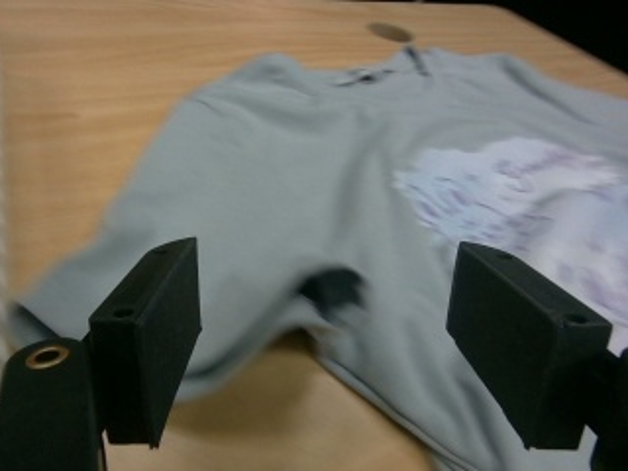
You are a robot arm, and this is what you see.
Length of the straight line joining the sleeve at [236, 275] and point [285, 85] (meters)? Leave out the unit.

0.177

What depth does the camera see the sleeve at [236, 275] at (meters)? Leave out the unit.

0.181

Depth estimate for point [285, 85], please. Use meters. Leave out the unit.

0.305

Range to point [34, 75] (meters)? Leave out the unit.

0.264

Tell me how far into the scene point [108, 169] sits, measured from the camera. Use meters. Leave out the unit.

0.219

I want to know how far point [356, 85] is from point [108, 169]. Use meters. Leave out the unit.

0.205

